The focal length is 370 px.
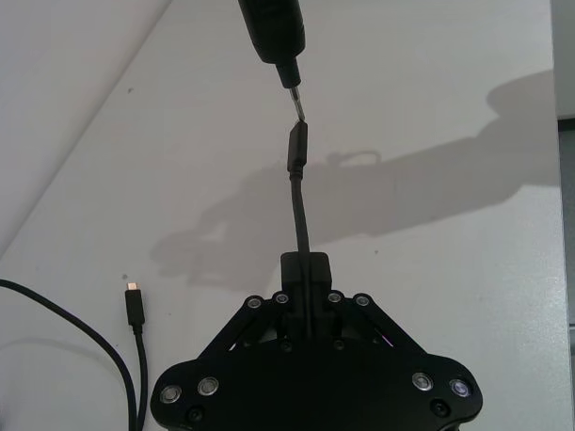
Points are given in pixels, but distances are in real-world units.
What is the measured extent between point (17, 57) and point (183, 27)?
23.8 cm

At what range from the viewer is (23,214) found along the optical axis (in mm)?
362

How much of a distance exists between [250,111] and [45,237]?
0.759 ft

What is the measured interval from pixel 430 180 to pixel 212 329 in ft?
0.679

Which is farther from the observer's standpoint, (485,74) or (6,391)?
(485,74)

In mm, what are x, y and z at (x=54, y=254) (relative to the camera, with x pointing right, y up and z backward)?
(-205, -34, -324)

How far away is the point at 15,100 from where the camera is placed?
0.363m

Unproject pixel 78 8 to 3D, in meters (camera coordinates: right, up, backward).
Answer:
(-0.242, 0.239, -0.427)

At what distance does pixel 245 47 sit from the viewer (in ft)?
1.542

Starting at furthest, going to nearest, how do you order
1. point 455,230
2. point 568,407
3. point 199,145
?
point 199,145, point 455,230, point 568,407

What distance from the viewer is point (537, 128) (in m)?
0.312

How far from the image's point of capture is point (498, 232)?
0.267 meters

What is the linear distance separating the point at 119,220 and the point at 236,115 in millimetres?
159

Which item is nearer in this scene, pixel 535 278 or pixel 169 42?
pixel 535 278

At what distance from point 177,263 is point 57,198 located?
16.3cm

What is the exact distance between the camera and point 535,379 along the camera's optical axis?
0.688ft

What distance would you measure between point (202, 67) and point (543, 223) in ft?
1.314

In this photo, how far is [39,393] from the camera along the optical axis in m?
0.255

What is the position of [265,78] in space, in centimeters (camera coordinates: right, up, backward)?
(-2.5, 15.7, -42.3)

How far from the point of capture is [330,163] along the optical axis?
0.331 metres

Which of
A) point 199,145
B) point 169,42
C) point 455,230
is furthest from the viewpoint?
point 169,42

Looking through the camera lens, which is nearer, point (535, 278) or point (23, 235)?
point (535, 278)

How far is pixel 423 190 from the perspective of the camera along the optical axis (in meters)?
0.298
